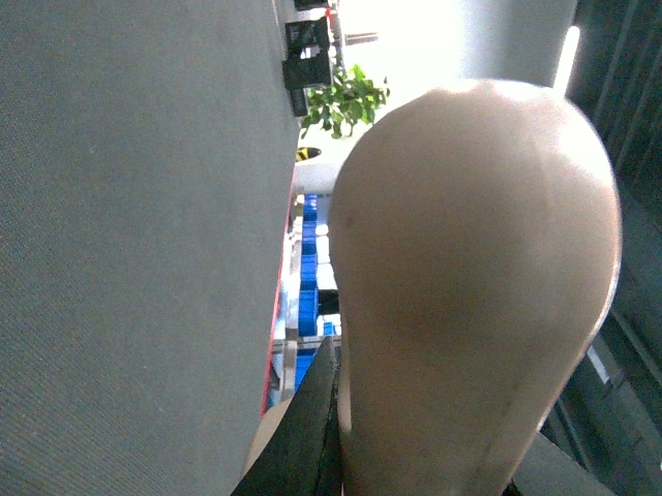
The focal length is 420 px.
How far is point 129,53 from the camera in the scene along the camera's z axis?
1.125 ft

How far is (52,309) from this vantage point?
230mm

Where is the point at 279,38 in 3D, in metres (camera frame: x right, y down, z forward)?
(-0.161, -0.580, 1.098)

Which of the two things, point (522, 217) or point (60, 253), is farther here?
point (60, 253)

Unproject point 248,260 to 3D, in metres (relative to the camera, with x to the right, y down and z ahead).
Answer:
(-0.140, 0.006, 0.637)

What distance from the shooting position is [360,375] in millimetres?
66

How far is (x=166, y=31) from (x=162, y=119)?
0.342 feet

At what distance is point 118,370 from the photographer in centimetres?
28.2

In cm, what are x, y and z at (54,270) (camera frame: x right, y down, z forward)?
(-16.3, 0.8, 23.5)

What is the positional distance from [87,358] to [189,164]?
0.252m

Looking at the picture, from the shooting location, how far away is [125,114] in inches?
12.86

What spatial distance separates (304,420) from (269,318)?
66.1 centimetres

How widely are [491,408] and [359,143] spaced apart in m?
0.045

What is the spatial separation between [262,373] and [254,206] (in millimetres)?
277

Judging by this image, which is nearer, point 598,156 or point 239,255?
point 598,156

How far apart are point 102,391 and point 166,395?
81 mm

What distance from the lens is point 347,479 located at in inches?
2.88

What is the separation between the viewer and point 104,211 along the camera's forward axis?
0.286 metres

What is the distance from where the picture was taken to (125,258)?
304mm

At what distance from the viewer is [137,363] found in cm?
30.4

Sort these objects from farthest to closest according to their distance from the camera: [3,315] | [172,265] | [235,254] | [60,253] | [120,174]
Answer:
[235,254] → [172,265] → [120,174] → [60,253] → [3,315]

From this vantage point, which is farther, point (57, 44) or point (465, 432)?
point (57, 44)

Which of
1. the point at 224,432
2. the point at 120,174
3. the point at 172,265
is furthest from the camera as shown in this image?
the point at 224,432
